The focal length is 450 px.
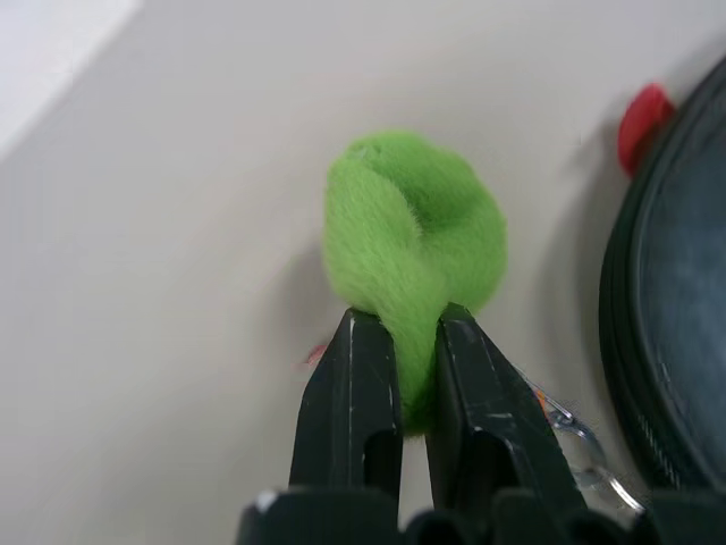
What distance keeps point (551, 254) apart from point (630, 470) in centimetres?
6.1

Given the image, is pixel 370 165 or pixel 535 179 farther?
pixel 535 179

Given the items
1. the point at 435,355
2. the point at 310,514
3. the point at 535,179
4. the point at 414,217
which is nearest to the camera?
the point at 310,514

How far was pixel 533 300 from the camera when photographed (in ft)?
0.43

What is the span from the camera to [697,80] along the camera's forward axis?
0.452ft

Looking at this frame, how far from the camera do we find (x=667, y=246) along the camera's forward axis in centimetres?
11.7

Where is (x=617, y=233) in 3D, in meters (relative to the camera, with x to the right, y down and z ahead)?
(0.071, -0.012, 0.124)

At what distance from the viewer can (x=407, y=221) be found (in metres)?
0.09

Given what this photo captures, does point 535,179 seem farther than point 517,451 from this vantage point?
Yes

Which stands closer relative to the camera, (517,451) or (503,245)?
(517,451)

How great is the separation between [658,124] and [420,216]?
8.5cm

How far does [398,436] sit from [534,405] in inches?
0.86

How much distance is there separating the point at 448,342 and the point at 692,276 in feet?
0.27

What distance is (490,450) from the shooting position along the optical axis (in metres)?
0.06

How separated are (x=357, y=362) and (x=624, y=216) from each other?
9.7 centimetres

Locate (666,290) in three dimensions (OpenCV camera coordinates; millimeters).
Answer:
(78, 4, 115)

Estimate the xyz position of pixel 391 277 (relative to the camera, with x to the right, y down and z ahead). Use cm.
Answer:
(0.5, 0.1, 8.0)

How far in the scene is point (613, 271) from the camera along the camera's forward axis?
0.399 feet

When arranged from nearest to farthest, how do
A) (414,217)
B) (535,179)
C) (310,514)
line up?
(310,514) < (414,217) < (535,179)

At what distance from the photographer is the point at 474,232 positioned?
0.347 feet

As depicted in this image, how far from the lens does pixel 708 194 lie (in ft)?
0.39

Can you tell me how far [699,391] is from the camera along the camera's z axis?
0.352ft
